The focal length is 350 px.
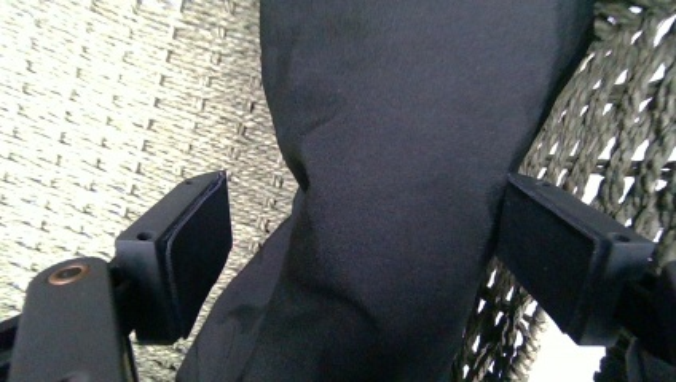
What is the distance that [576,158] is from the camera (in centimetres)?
12.5

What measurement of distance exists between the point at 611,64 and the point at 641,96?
0.086 feet

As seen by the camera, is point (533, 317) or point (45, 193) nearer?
point (533, 317)

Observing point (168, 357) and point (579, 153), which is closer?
point (579, 153)

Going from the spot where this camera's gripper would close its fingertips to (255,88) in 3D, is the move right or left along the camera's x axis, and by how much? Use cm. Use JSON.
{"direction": "left", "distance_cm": 5.2}

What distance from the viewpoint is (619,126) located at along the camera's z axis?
0.368ft

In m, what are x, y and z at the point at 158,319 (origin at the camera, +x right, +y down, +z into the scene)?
(-0.037, 0.026, 0.070)

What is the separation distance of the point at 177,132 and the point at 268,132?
0.05 metres

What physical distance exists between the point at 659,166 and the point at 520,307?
0.06 meters

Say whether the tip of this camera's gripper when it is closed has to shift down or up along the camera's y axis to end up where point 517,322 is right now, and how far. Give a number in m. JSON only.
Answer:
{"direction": "down", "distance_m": 0.046}

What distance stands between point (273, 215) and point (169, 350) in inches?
3.96

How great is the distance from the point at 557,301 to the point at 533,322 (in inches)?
1.93

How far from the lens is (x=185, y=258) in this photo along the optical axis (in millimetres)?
76

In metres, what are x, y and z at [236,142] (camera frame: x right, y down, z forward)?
(-0.053, -0.025, 0.180)

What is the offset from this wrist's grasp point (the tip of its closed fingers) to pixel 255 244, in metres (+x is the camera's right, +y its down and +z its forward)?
(-0.054, 0.026, 0.074)

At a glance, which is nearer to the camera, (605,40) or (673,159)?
(673,159)

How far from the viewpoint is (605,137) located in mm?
116

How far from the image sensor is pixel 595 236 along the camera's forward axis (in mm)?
67

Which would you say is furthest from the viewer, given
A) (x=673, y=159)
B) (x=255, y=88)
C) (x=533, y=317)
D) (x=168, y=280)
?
(x=255, y=88)

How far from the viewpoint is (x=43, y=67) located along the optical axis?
0.18m

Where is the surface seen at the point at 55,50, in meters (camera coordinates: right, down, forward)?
(-0.148, -0.074, 0.179)

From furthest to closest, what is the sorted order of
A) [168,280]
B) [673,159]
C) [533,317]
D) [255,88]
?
1. [255,88]
2. [533,317]
3. [673,159]
4. [168,280]

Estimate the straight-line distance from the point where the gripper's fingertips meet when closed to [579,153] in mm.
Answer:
80

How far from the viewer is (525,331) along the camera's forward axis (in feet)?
0.40

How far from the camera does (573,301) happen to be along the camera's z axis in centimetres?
7.2

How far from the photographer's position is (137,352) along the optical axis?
0.20 m

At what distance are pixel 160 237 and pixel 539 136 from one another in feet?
0.49
